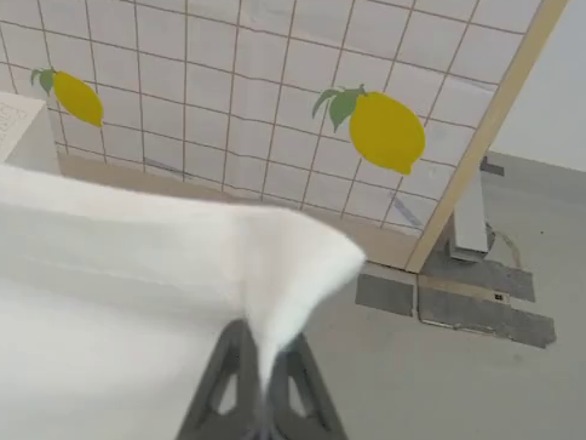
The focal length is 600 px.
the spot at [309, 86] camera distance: 603 millimeters
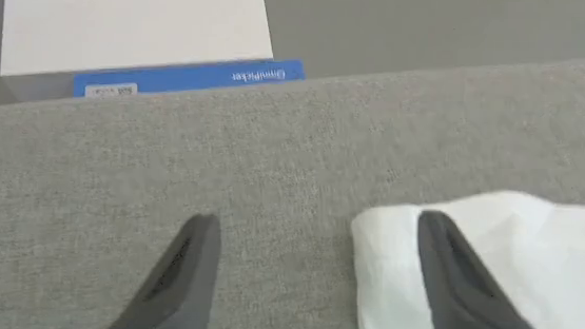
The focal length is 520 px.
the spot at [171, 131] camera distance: 182 millimeters
